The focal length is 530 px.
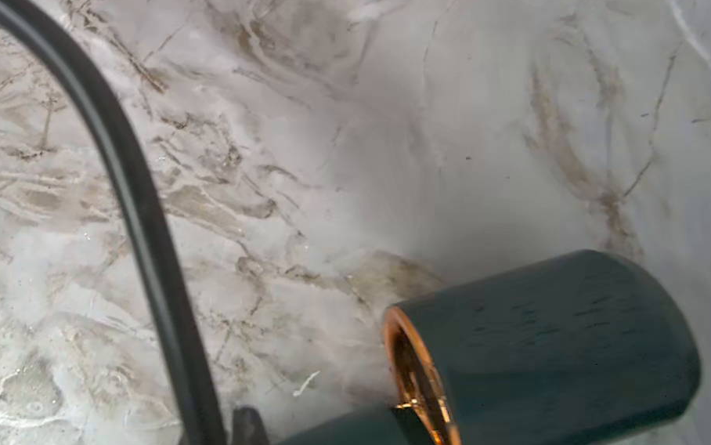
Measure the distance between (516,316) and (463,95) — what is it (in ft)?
0.44

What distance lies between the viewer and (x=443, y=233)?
1.062 feet

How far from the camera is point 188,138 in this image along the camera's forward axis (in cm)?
30.7

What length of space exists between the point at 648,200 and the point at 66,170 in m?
0.34

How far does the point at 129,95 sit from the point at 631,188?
0.974 ft

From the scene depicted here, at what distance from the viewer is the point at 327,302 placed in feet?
1.01

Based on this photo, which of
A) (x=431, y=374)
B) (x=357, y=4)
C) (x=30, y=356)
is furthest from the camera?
(x=357, y=4)

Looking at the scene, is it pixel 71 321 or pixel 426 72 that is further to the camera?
pixel 426 72

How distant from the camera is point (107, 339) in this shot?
0.935 feet

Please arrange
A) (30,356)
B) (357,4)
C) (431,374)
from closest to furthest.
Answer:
(431,374) < (30,356) < (357,4)

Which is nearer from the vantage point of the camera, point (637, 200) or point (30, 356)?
point (30, 356)

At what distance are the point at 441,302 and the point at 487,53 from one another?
0.521ft

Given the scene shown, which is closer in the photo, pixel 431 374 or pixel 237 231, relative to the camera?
pixel 431 374

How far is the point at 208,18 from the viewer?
0.32m

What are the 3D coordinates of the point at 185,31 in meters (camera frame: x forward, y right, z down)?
(0.315, -0.108, -0.115)

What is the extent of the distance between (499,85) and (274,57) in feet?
0.45

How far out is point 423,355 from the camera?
246 millimetres

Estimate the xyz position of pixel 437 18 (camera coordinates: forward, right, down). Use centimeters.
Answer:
(34.2, 4.9, -12.1)

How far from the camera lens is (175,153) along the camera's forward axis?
30.4 centimetres

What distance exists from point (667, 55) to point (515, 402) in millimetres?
231

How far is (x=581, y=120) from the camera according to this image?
1.134ft

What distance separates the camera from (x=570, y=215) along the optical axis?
33.7 cm

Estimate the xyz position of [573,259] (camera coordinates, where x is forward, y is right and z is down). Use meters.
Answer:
(0.283, 0.096, 0.013)
